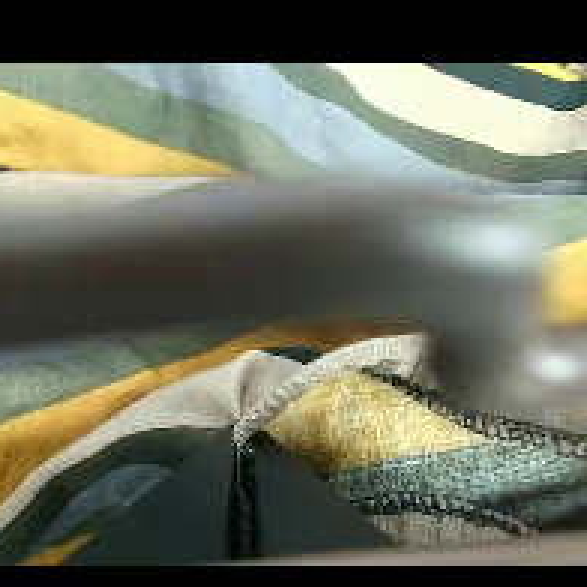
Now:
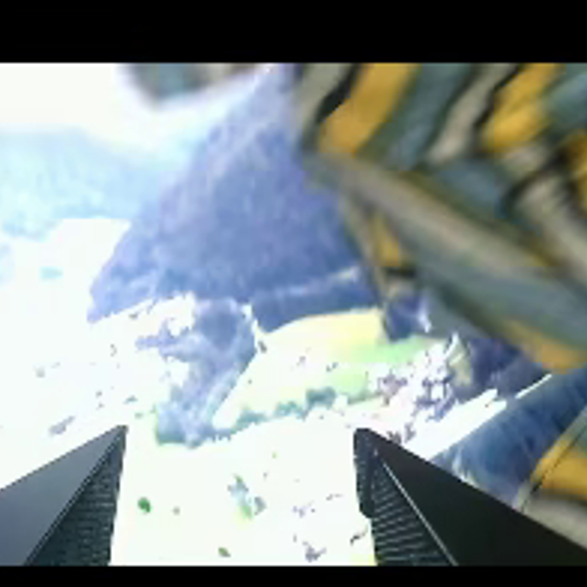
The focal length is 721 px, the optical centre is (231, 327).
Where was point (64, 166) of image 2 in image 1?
out of view
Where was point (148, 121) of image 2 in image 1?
out of view
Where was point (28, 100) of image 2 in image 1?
out of view
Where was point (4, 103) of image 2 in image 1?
out of view
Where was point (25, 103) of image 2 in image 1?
out of view
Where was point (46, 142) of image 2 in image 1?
out of view
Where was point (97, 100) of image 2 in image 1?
out of view
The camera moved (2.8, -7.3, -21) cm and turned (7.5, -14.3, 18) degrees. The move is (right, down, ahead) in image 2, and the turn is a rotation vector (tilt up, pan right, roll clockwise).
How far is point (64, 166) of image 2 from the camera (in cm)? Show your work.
In image 1: out of view, so can't triangulate
Estimated depth ≈ 49.7 cm
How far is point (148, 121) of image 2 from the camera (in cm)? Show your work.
In image 1: out of view, so can't triangulate
Estimated depth ≈ 51.4 cm
